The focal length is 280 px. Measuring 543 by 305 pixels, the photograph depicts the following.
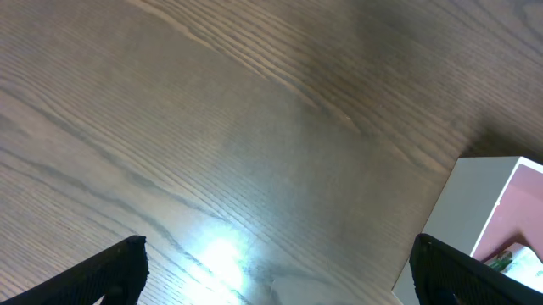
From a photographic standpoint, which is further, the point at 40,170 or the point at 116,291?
the point at 40,170

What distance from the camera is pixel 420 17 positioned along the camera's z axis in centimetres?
35.1

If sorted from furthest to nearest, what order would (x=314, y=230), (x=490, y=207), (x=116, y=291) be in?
(x=314, y=230)
(x=490, y=207)
(x=116, y=291)

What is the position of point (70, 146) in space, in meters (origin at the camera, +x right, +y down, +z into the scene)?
(-0.266, -0.009, 0.358)

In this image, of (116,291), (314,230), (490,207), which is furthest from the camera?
(314,230)

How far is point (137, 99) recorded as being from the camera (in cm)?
35.8

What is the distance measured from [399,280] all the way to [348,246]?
0.073 m

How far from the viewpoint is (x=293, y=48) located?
13.95 inches

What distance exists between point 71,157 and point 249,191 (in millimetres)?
239

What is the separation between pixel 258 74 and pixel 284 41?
0.056m

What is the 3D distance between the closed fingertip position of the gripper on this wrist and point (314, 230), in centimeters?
26.3

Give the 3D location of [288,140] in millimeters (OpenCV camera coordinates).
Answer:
(19, -16, 350)

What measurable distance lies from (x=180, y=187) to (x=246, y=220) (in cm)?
9.5

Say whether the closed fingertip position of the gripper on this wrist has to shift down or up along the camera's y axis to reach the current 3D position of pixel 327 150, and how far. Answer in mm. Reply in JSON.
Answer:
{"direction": "up", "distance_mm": 37}

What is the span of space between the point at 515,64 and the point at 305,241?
13.70 inches

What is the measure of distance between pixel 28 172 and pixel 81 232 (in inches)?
4.24

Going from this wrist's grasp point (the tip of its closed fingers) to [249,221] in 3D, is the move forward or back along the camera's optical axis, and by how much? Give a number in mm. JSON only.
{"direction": "forward", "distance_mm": 252}

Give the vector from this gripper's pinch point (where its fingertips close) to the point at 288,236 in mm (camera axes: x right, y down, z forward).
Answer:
(20, 71, 250)

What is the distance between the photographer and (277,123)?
0.351m

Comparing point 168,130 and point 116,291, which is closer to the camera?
point 116,291

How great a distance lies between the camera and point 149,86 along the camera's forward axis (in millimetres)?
358

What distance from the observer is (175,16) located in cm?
36.1

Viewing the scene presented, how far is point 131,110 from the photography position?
357 millimetres

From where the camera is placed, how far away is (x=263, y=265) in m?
0.345

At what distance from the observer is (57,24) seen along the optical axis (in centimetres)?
36.5

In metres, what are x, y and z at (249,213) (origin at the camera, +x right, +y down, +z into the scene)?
(-0.029, 0.076, 0.348)

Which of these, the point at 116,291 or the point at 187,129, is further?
the point at 187,129
